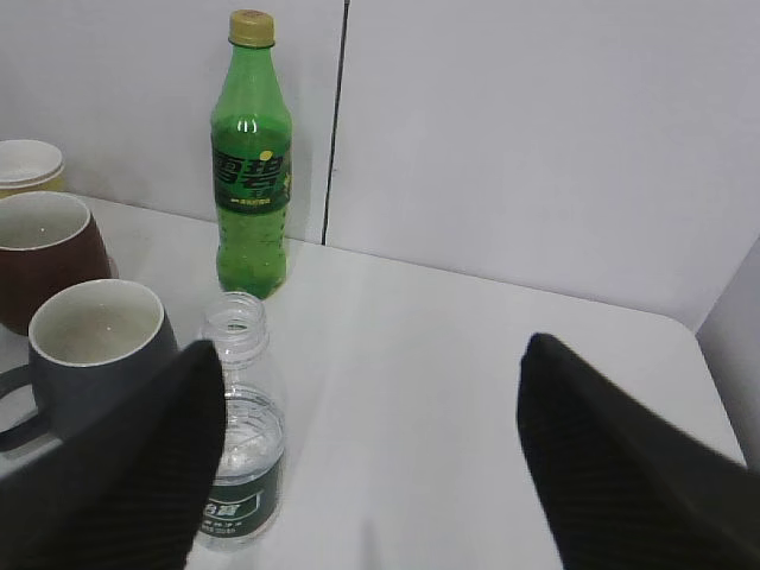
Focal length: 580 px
Which vertical edge of the picture, left or right, is nearest to the black cup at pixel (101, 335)? left
Which way, right or left, should you tell someone standing behind the camera and facing the same way to turn so the bottle at pixel (252, 127) is straight ahead? left
If a person looks straight into the lens, is the bottle at pixel (252, 127) on their left side relative to the black cup? yes
Camera's-eye view: which sideways move, right or left, would carry the gripper clear of the handle? right
If the handle were slid straight up to the top edge of the photo, would it still be in the left half? yes
